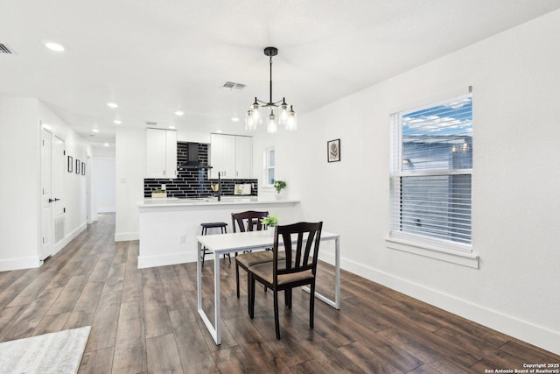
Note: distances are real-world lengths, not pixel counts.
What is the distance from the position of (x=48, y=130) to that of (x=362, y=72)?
4.78 meters

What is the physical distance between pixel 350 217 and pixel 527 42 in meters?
2.48

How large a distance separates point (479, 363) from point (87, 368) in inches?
101

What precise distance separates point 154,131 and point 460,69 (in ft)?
18.3

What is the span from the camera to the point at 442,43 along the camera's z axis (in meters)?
2.50

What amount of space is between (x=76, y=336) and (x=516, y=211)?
3567 mm

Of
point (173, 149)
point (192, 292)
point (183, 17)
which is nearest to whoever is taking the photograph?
point (183, 17)

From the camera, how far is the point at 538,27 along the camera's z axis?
214 centimetres

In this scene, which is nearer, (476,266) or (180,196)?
(476,266)

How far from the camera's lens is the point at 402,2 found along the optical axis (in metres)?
1.93

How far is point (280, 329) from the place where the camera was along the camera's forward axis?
2375 millimetres

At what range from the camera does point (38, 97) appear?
13.1 ft

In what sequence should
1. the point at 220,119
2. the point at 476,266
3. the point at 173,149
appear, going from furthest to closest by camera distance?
the point at 173,149
the point at 220,119
the point at 476,266

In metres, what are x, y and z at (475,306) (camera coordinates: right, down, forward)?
(1.70, 1.03, 2.52)

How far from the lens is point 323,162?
14.7 feet

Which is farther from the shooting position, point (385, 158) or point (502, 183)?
point (385, 158)

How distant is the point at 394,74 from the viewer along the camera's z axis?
3.20 meters

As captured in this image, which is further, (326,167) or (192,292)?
(326,167)

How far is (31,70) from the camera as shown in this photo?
3.04 m

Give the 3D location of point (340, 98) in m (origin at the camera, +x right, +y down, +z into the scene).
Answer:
(0.85, -1.23, 4.05)

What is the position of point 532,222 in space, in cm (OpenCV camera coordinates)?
(190, 27, 219)

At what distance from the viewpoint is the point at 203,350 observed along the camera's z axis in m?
2.08

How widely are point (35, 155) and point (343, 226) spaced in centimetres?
445
